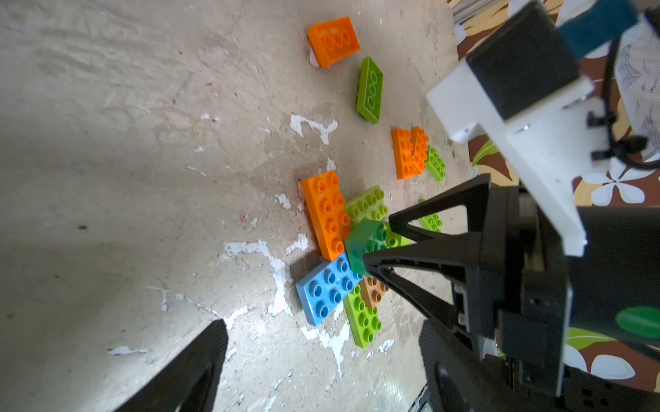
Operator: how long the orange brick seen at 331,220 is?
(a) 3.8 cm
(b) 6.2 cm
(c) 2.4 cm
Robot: b
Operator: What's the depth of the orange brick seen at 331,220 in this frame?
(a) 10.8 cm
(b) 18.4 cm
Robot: b
